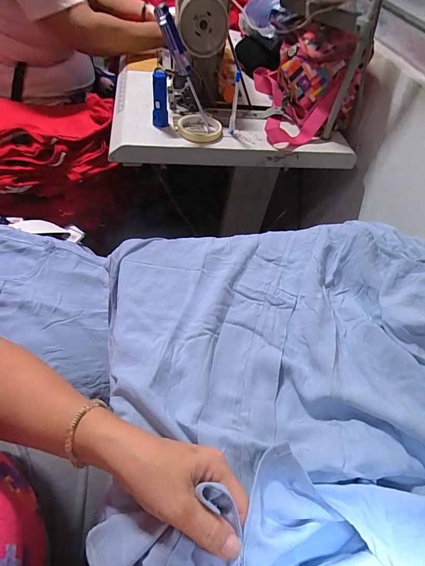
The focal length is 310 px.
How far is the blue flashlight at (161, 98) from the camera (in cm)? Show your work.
Opposite edges: (160, 69), (160, 129)
Physical size ≈ 12.2 cm
Size in pixels = 129 - 69 = 60 px
Depth = focal length × physical size / size in pixels = 310 × 12.2 / 60 = 63.0 cm
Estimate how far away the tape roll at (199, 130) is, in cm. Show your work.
Opposite edges: (177, 127), (222, 129)
Physical size ≈ 9.6 cm
Size in pixels = √((222 - 177)² + (129 - 127)²) = 45 px
Depth = focal length × physical size / size in pixels = 310 × 9.6 / 45 = 66.1 cm
